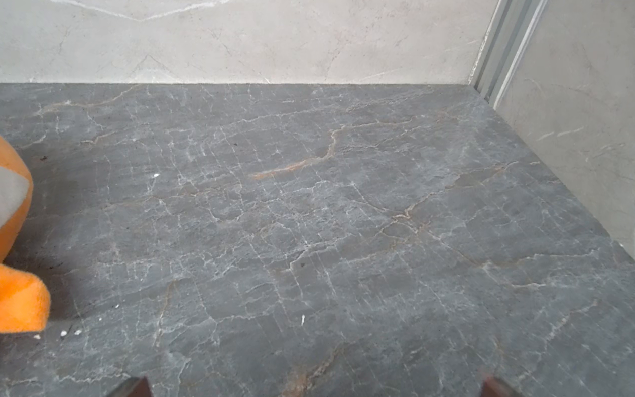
I need to know if the surface at [316, 139] is closer than 15 cm to the camera. -> no
Find the depth of the surface at [274, 276]. Give it in cm. Round it. Answer in a sentence. -> The surface at [274, 276] lies at roughly 22 cm from the camera.
If you measured from the camera, would the surface at [472, 93] or the surface at [412, 265] be closer? Answer in a sentence. -> Checking the surface at [472, 93] against the surface at [412, 265], the one with less depth is the surface at [412, 265].
What distance separates the surface at [599, 388] from the camera? Give it in cm. Round it. Answer in a sentence. -> The surface at [599, 388] appears at a camera distance of 19 cm.
